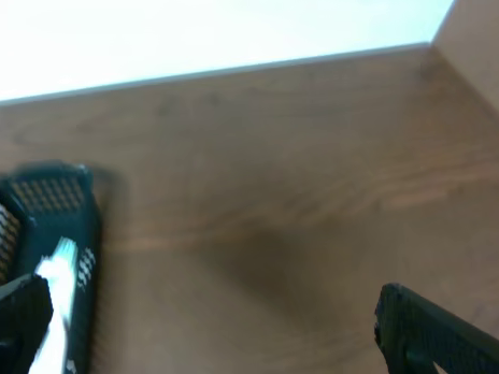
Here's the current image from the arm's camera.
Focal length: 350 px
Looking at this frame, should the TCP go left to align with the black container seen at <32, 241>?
yes
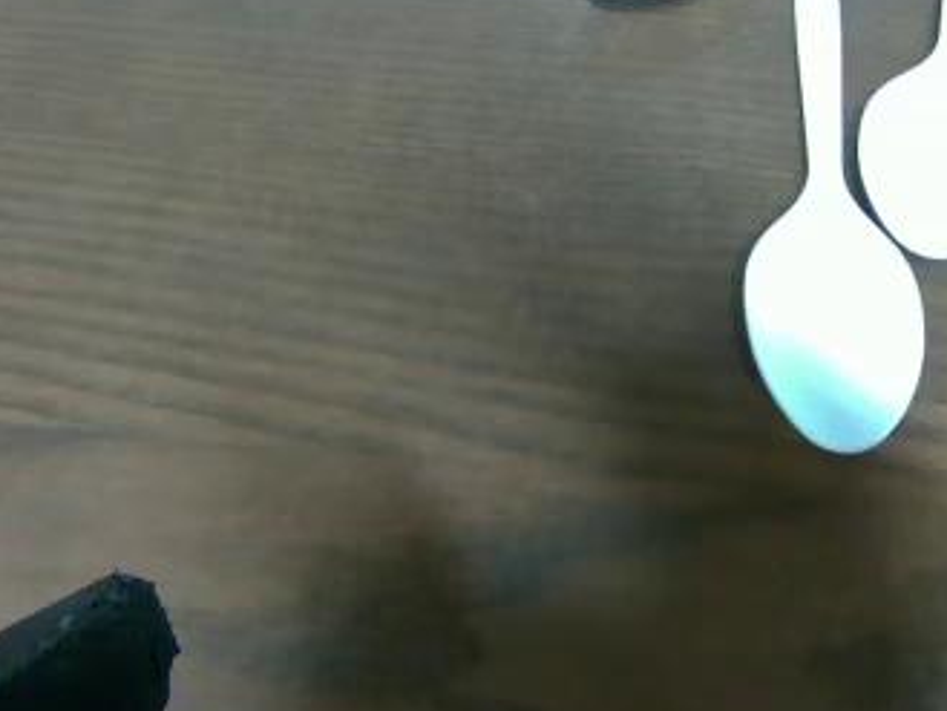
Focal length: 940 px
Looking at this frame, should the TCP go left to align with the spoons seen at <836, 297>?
no
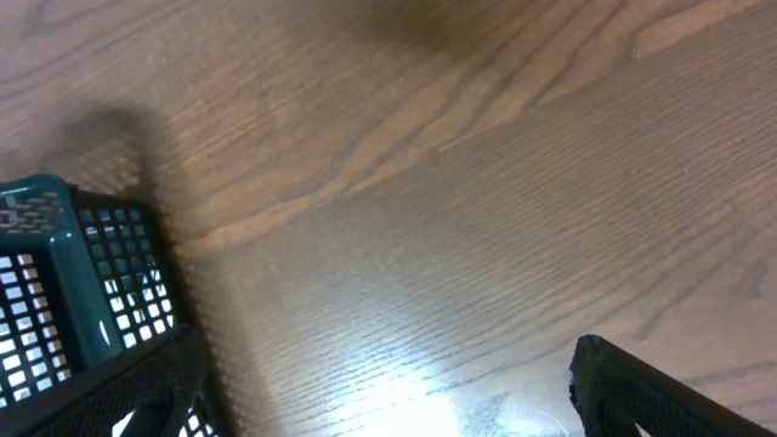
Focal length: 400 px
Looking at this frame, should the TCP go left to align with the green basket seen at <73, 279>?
yes
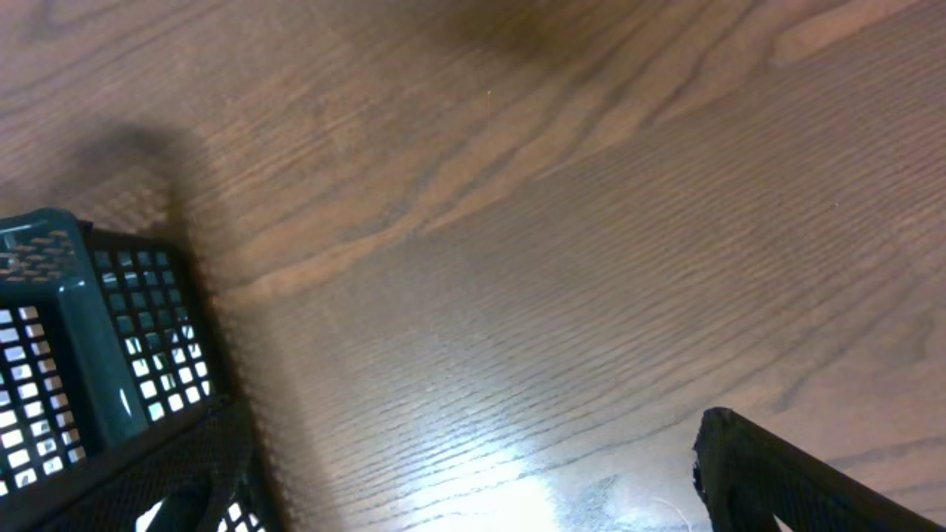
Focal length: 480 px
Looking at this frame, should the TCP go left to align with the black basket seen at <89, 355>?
yes
